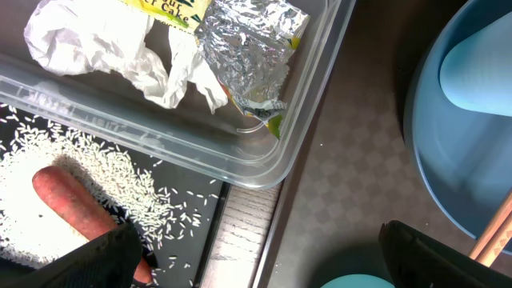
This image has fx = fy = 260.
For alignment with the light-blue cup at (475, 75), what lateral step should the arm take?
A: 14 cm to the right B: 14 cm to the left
A
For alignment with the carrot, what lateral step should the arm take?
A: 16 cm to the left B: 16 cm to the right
A
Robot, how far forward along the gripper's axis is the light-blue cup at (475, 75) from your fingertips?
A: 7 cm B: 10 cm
B
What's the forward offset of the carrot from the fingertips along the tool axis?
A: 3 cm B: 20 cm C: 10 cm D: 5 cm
C
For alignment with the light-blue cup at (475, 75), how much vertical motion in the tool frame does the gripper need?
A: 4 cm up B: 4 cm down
A
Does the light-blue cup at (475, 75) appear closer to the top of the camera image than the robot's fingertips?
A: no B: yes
B
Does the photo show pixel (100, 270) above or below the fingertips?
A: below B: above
A
